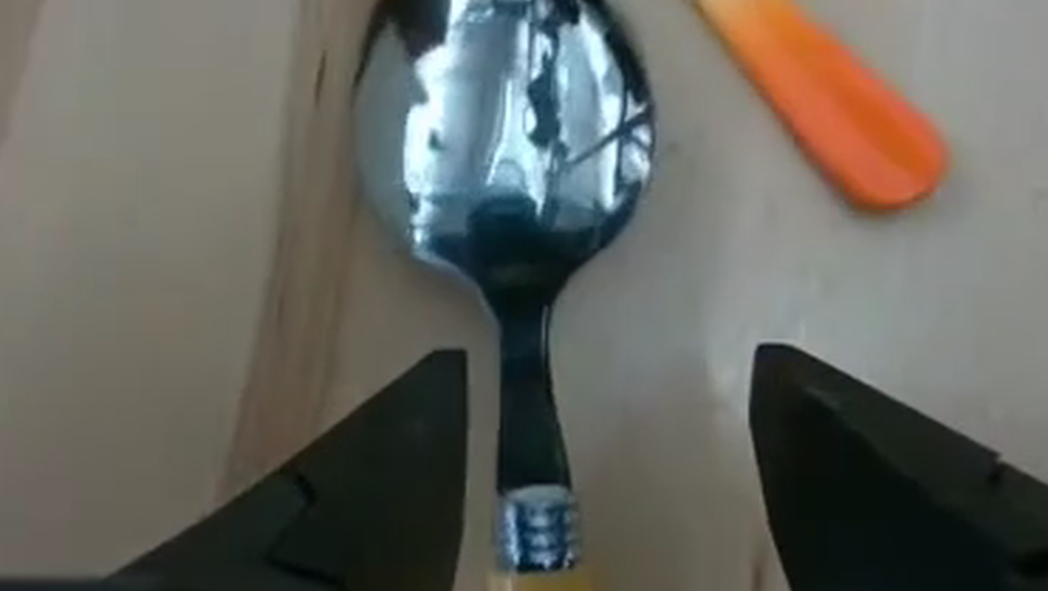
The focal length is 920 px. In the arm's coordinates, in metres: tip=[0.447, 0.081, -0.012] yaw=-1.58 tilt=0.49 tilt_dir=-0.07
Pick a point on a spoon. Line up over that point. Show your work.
Spoon: at (501, 97)
Going straight down, the gripper lands at: (613, 383)
Offset right in the picture ≈ -0.014 m
Offset up in the picture ≈ 0.035 m
Picture right, in the arm's axes = (cos(yaw), sin(yaw)) = (cos(-1.58), sin(-1.58)) = (-0.009, -1.000)
Picture up, in the arm's axes = (-sin(yaw), cos(yaw)) = (1.000, -0.009)
Move = offset right * picture right + offset up * picture up = -0.014 * (-0.009, -1.000) + 0.035 * (1.000, -0.009) = (0.035, 0.014) m
New position = tip + move = (0.447, 0.081) + (0.035, 0.014) = (0.482, 0.095) m
Length of the move = sqrt(0.035^2 + 0.014^2) = 0.038 m
Lined up already (within 0.02 m)? 0.038 >= 0.02, so no
